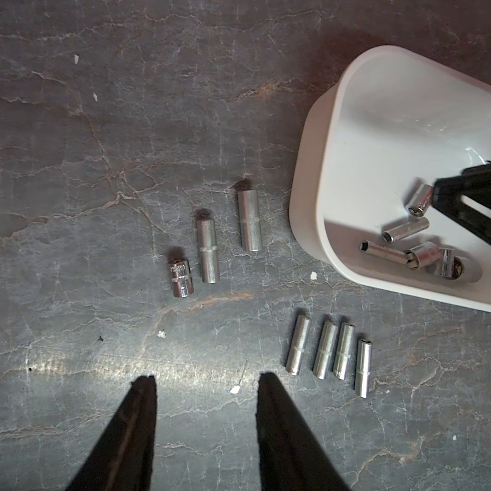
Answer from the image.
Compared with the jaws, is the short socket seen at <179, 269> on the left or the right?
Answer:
left
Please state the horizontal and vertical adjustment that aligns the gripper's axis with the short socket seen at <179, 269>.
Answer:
left: 0.020 m, down: 0.057 m
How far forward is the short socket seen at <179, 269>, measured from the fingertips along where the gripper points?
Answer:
0.136 m
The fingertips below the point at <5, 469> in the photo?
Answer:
no
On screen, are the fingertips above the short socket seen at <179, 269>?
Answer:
no
